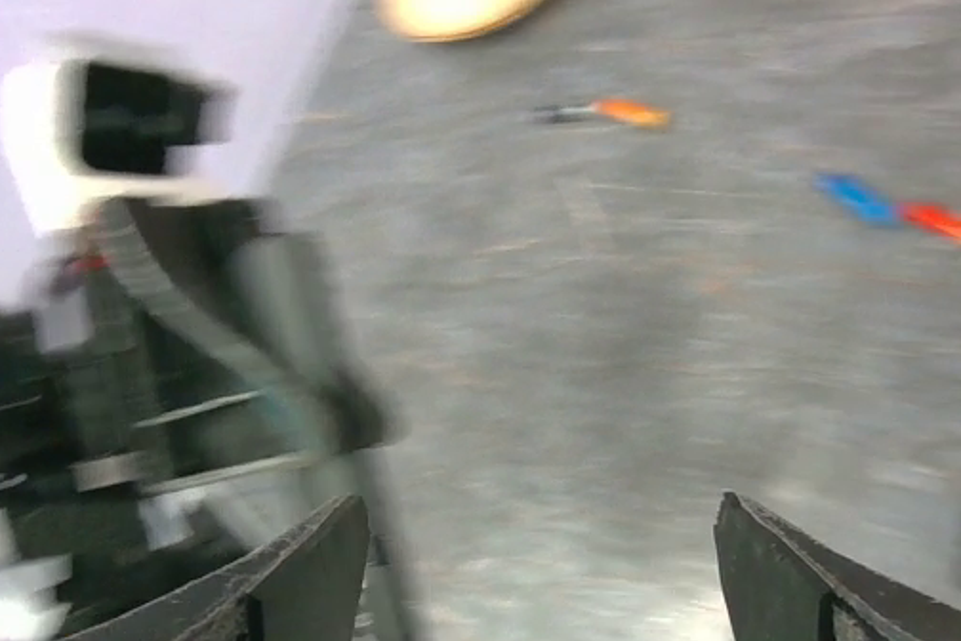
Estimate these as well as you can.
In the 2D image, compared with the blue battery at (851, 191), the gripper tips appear lower.
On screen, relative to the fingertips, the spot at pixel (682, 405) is higher.
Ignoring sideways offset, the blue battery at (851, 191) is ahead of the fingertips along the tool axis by 25.0 centimetres.
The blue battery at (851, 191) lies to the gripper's right.
